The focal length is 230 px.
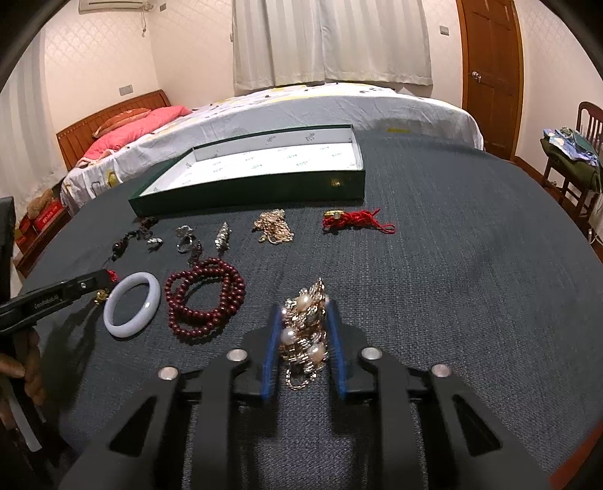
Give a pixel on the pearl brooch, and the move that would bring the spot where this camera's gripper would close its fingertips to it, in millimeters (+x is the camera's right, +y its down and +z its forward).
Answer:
(305, 328), offset (0, 4, -8)

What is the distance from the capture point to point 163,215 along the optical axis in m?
0.27

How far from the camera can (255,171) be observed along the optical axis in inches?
12.69

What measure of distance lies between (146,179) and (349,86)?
4.504 ft

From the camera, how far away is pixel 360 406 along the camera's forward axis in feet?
0.32

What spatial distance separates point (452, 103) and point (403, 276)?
2268 mm

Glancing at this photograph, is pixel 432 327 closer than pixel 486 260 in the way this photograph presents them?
Yes

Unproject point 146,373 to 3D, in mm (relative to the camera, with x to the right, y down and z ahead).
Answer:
(-110, 83, 116)

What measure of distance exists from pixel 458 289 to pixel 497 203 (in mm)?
171

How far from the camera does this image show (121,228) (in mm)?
277

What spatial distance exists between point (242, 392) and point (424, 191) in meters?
0.26

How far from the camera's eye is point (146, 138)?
77.5 centimetres

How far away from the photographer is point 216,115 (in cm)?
59.1

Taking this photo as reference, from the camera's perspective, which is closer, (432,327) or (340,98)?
(432,327)

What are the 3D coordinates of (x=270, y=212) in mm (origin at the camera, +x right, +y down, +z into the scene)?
(-34, -43, 233)

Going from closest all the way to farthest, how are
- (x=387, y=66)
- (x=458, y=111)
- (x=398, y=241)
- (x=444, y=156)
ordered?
(x=398, y=241) < (x=444, y=156) < (x=458, y=111) < (x=387, y=66)

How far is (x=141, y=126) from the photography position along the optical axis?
40.49 inches

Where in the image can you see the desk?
(452, 302)

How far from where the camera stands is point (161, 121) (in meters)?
1.16
